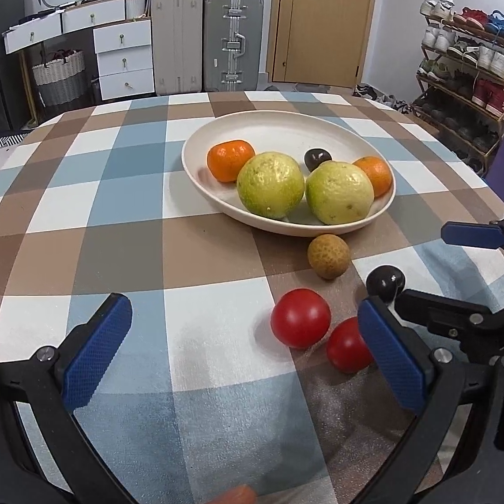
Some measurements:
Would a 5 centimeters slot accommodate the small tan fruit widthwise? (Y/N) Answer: Y
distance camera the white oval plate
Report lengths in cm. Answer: 30.9 centimeters
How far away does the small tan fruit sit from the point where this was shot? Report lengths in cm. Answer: 15.9 centimeters
